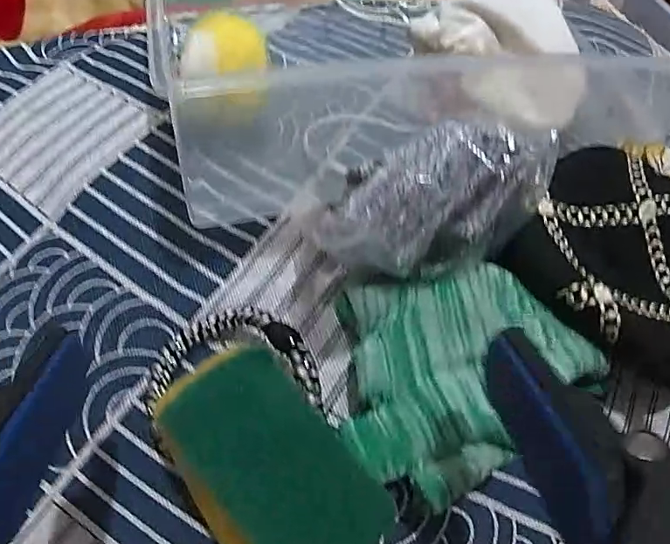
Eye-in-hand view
**What's the 3D distance the spot at pixel x=505, y=35 to the green cloth at pixel x=435, y=375?**
0.173 metres.

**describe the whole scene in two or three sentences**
A green and yellow sponge sits between two dark blue gripper fingers, above a navy and white patterned fabric. Near it are a green striped cloth item, a clear plastic bag with something greyish in it, and a black item with silver chain trim. Behind them is a clear plastic container, with a yellow and white rounded object visible near its left end.

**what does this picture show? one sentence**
A gripper's view of assorted household items, including a sponge, a green striped cloth item and a clear plastic container, on a patterned navy and white fabric.

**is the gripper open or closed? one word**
Open

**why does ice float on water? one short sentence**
Ice is less dense than liquid water.

